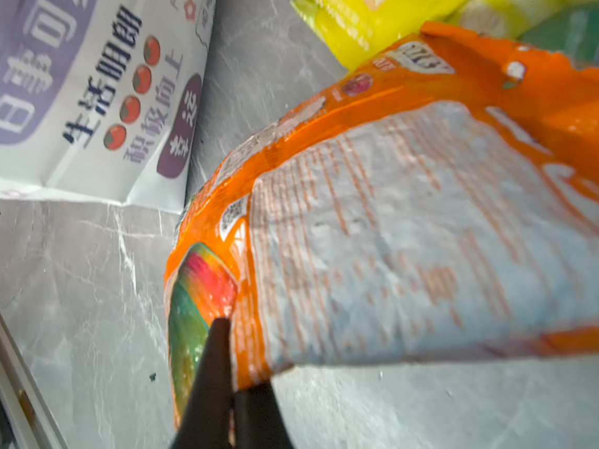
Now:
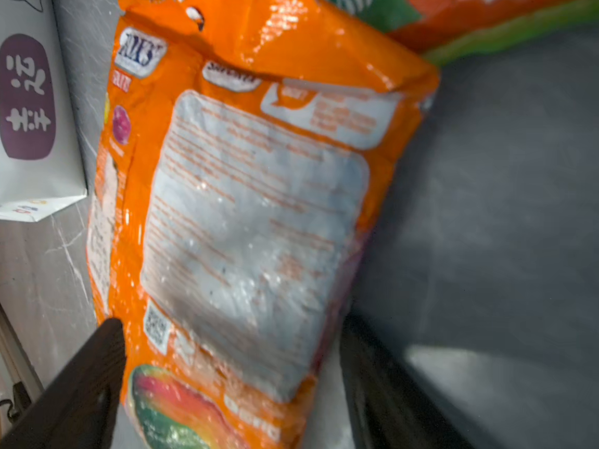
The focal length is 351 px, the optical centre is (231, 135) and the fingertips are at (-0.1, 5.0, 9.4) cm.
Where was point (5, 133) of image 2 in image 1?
[164, 153]
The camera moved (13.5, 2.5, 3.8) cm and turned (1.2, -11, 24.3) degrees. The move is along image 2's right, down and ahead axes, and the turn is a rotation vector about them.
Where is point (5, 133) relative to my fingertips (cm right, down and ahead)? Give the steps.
In image 1: (164, 153)
Lens distortion: small
Corrected for the turn = (164, 153) rotated by (-1.2, 11, -24.3) degrees = (245, 172)
Parallax in x = 245 - 5 = 240 px
Pixels from centre = 245 - 231 = 14 px
Depth = (focal length · move right - pixels from centre · move ahead) / parallax = (351 · 13.5 - 14 · 3.8) / 240 = (4738.5 - 53.2) / 240 = 4685.3 / 240 = 19.5 cm
Right of the camera = (x - centre x) · depth / focal length = (5 - 231) · 19.5 / 351 = -12.6 cm
Down from the camera = (y - centre y) · depth / focal length = (133 - 135) · 19.5 / 351 = -0.1 cm
From the fingertips = (right, down, depth) - fingertips = (-12.6, -0.1, 19.5) - (-0.1, 5.0, 9.4) = (-12.5, -5.1, 10.1) cm
Would closing now pinch that exact spot? no
